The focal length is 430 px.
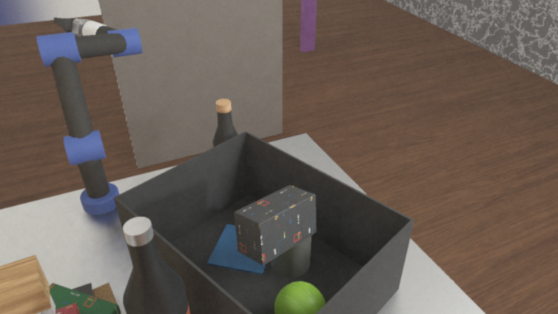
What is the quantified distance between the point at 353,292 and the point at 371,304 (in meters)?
0.107

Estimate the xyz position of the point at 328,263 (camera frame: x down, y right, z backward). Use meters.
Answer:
(0.205, 0.095, -0.831)

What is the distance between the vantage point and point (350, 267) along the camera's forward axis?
0.821 m

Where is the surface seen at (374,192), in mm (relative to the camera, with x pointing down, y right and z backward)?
(184, 492, -2194)

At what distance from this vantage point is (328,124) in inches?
109.32

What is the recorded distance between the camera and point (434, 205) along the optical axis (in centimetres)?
210.9

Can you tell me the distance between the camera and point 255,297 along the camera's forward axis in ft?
2.523

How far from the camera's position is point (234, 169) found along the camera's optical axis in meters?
0.931

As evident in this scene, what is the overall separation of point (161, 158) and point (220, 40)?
0.728 meters

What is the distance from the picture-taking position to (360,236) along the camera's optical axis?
0.789 m

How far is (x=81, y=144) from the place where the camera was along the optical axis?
2.860 ft

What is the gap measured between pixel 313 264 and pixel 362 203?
0.553 ft

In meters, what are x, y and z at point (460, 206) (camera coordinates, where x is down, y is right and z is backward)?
(0.244, 0.900, -2.103)

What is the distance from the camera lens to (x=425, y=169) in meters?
2.355

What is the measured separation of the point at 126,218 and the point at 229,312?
26.0cm

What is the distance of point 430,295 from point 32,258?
63.5 centimetres

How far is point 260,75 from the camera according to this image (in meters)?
2.398

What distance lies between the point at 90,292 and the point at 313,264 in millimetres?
391
